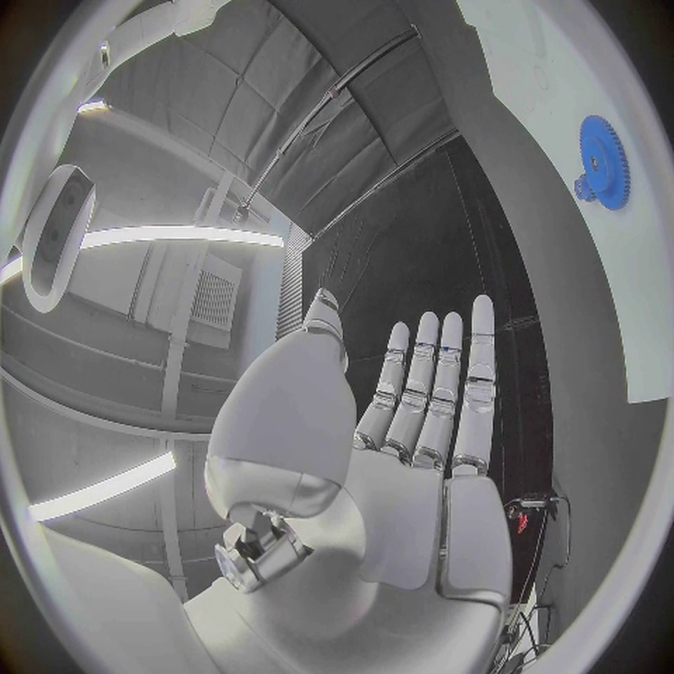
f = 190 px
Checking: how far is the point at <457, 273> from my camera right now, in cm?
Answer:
60.0 cm
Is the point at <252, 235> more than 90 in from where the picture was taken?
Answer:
no
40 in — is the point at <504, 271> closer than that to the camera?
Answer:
yes
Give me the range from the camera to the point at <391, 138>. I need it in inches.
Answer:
30.0 in
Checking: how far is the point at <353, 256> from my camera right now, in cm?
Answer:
91.2 cm
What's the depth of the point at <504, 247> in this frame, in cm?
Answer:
49.7 cm
